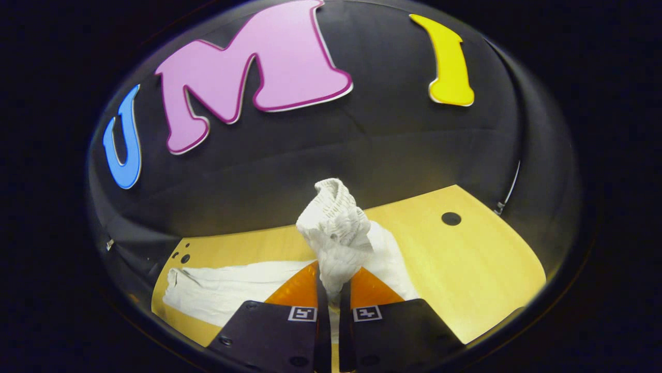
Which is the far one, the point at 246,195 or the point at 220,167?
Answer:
point at 246,195
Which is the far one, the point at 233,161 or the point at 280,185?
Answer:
point at 280,185
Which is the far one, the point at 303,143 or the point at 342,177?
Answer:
point at 342,177
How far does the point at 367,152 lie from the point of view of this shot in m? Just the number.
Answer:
0.347
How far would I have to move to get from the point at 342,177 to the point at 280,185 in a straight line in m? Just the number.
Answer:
0.148
